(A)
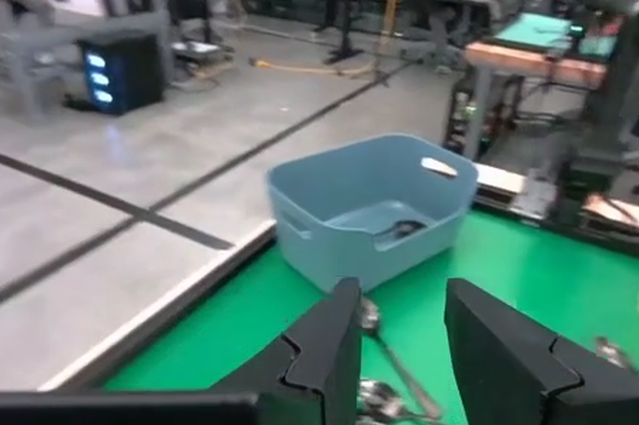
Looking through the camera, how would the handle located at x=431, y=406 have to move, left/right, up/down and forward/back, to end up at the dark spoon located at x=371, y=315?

Left: 2.2 in, then up: 2.8 in, then forward: 3.2 in.

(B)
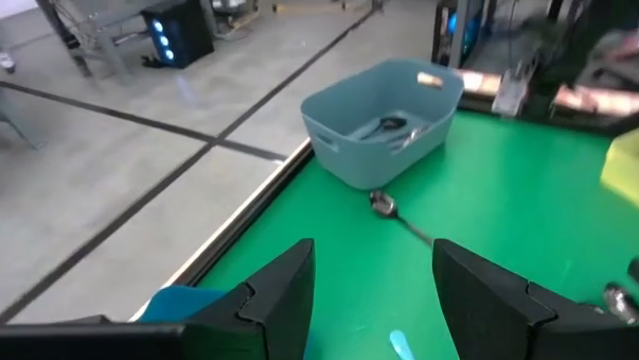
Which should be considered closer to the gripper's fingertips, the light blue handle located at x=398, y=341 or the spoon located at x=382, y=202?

The light blue handle.

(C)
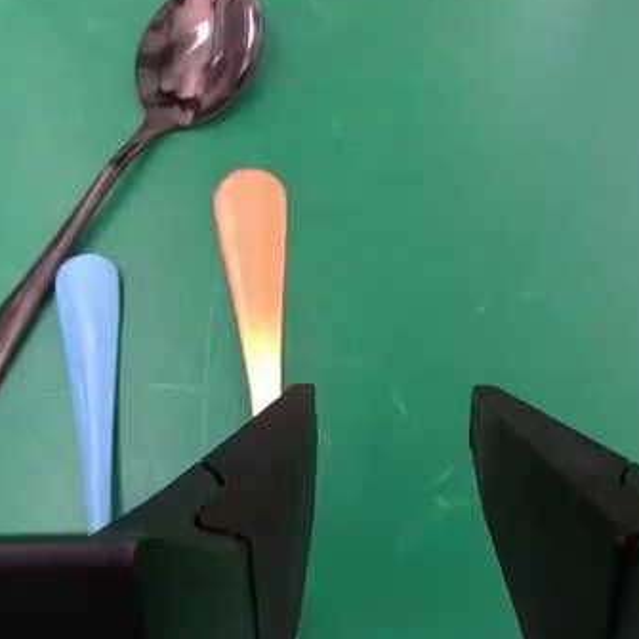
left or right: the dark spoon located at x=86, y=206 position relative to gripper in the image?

Left.

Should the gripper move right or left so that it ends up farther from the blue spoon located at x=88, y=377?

Right.

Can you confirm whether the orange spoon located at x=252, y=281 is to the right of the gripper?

No.

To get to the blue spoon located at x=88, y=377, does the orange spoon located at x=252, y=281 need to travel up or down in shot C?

Down.

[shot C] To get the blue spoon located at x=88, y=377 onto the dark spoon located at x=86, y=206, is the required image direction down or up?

Up.

